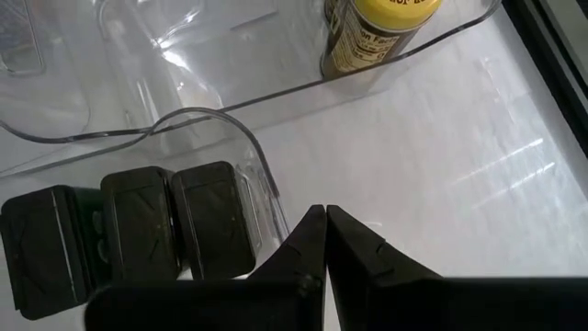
Question: Depth reading at point (328,28)?
(1) 12 cm
(2) 26 cm
Answer: (2)

Question: From the camera's point of view, how much farther is point (90,29) than point (551,300)?
(1) 10 cm
(2) 4 cm
(3) 21 cm
Answer: (3)

Question: checking depth order, point (455,66) or point (33,132) nearer the camera?
(1) point (455,66)
(2) point (33,132)
Answer: (2)

Question: Give me the depth of point (554,105).
(1) 27 cm
(2) 41 cm
Answer: (1)

